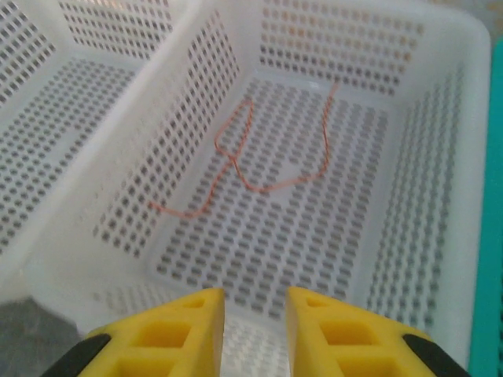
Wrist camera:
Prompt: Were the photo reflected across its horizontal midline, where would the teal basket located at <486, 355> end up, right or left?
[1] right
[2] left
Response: 1

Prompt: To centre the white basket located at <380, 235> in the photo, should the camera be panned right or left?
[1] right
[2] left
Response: 1

